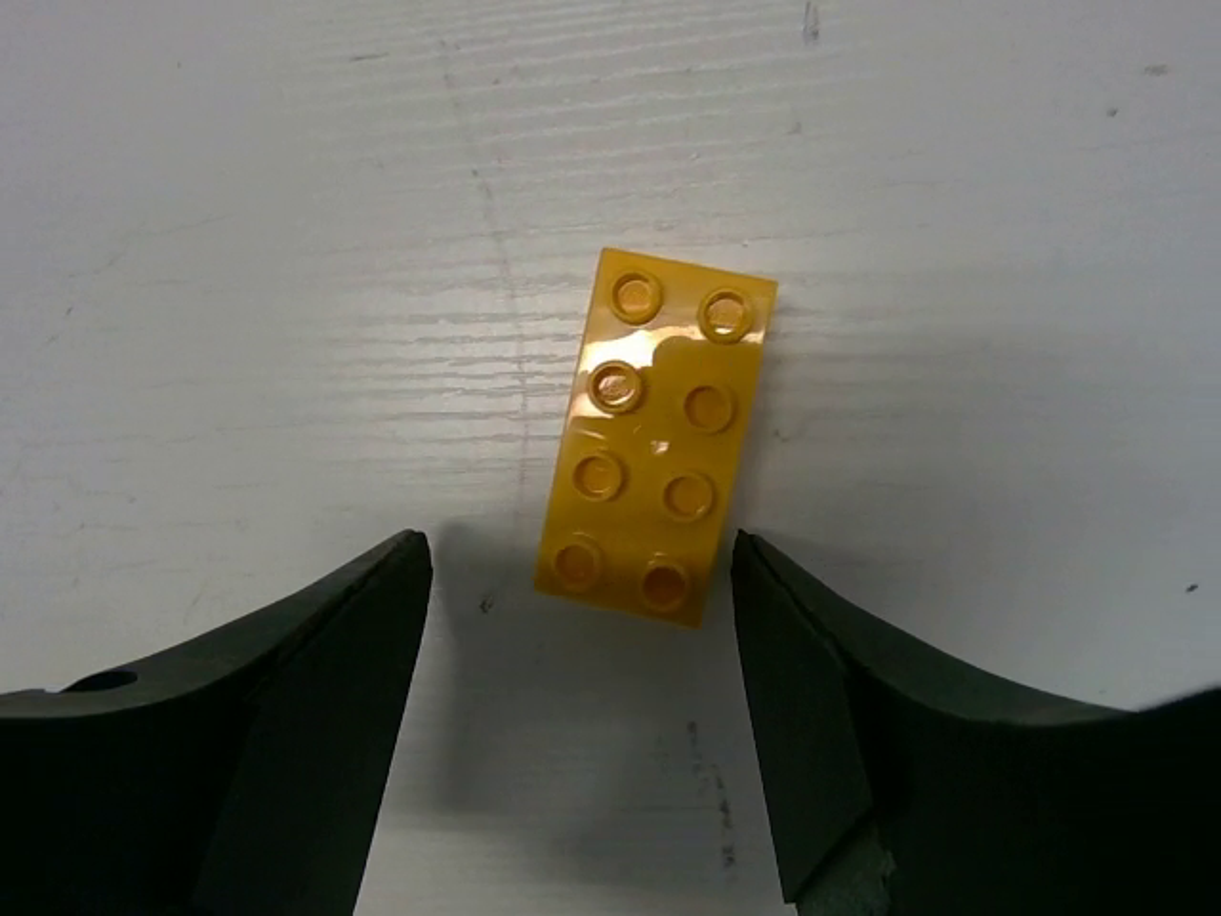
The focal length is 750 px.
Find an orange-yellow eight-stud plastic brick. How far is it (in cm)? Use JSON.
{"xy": [659, 439], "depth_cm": 13.5}
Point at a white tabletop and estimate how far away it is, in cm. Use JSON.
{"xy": [229, 229], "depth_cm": 15.9}
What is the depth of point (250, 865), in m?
0.079
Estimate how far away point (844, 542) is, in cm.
15.1
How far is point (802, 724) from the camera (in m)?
0.099
